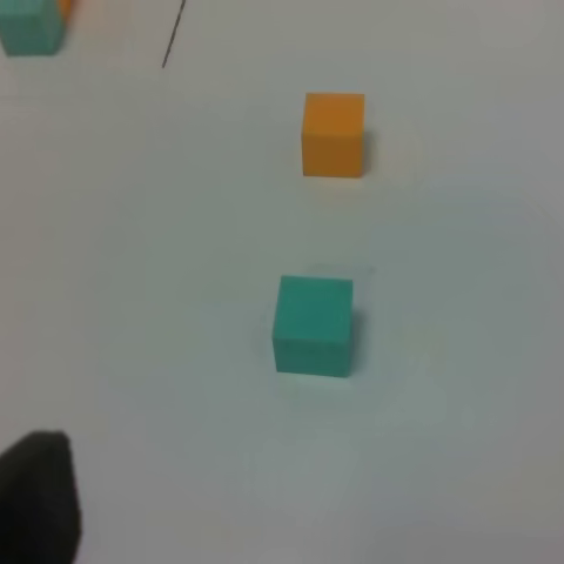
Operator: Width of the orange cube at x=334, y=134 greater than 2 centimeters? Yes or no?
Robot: yes
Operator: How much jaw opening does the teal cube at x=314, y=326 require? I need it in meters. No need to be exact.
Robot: 0.04
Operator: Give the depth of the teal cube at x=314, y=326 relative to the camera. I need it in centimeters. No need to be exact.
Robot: 37
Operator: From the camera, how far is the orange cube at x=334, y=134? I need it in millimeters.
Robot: 455
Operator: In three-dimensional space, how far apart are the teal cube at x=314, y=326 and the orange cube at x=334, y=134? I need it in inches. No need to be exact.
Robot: 6
